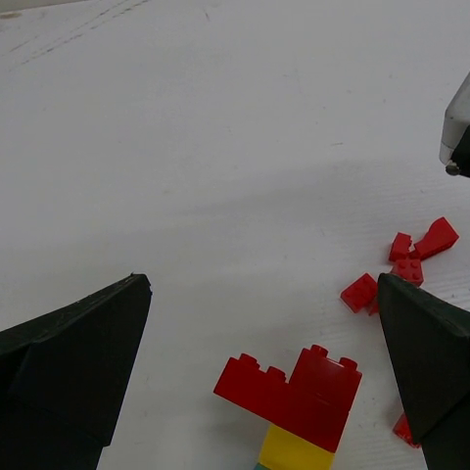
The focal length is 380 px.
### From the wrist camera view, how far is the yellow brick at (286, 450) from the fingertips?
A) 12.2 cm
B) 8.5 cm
B

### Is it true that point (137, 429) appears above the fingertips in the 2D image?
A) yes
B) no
B

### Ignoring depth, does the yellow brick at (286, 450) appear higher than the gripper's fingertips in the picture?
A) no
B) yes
A

